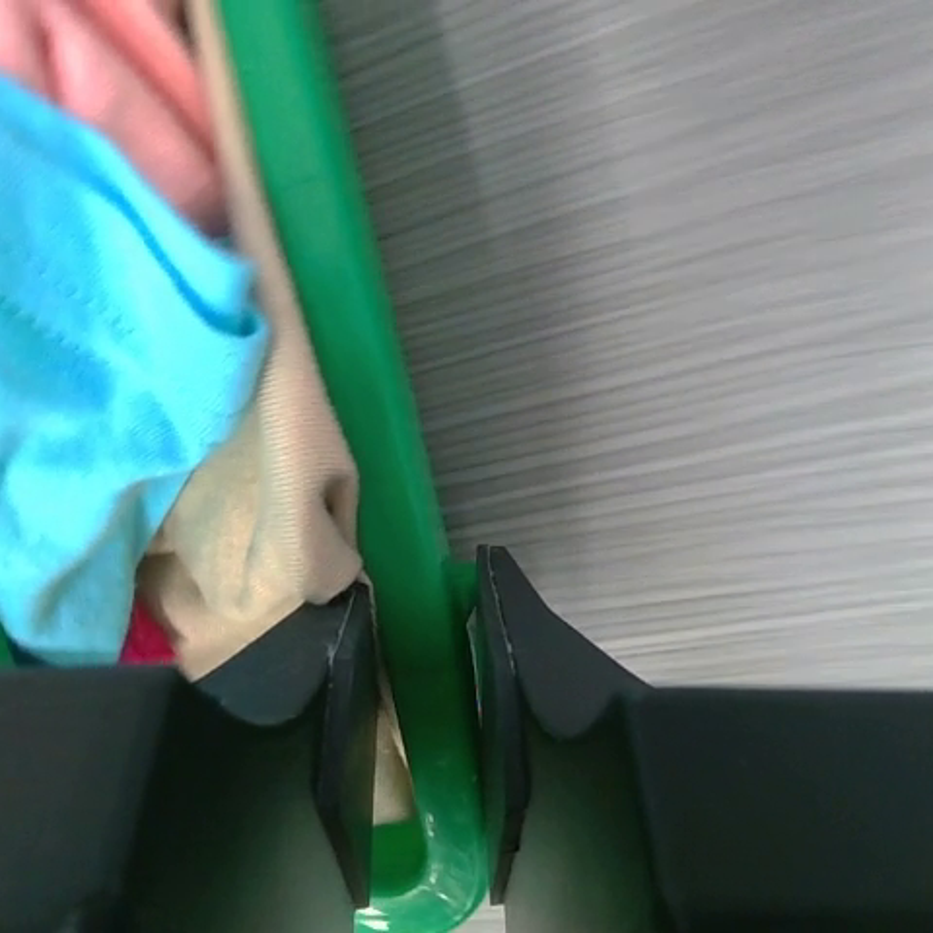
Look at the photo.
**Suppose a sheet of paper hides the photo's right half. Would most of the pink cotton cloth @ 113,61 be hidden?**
no

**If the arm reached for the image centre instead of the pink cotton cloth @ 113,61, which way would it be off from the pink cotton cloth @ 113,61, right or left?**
right

